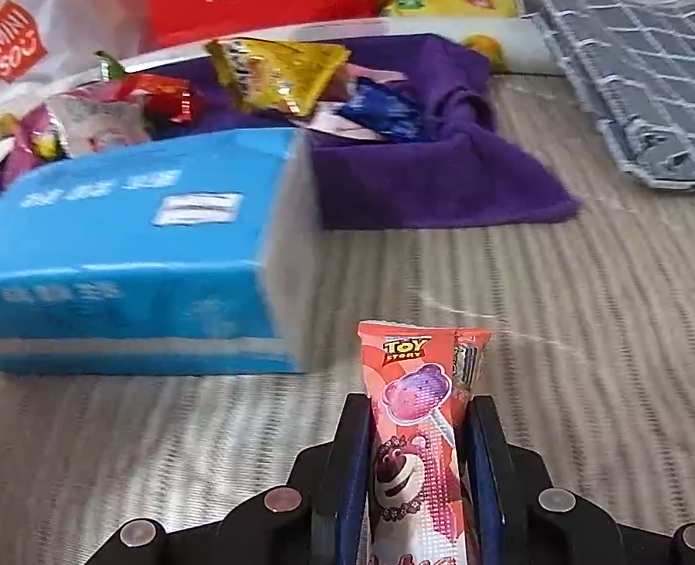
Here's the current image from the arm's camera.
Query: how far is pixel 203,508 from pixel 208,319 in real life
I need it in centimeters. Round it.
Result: 6 cm.
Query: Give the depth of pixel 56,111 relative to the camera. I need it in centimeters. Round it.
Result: 23 cm.
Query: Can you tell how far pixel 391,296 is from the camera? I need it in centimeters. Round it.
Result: 19 cm.
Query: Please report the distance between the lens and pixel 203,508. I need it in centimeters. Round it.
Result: 13 cm.
